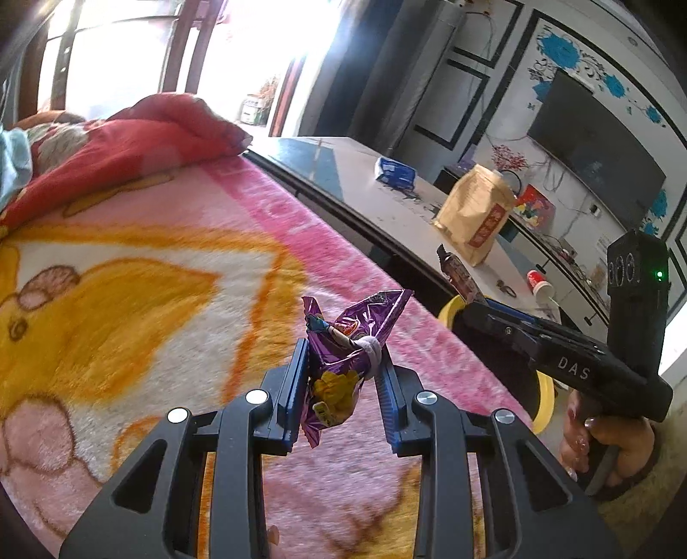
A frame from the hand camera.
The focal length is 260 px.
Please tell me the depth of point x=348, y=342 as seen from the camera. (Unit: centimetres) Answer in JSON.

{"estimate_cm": 10.3}

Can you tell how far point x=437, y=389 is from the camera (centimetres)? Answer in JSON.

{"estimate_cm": 20.4}

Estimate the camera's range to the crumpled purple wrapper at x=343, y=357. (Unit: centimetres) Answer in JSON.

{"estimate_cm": 10.0}

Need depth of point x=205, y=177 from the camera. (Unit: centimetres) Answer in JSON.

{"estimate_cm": 30.6}

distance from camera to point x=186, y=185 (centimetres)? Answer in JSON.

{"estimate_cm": 28.0}

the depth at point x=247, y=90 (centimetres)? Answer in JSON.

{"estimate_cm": 206.6}

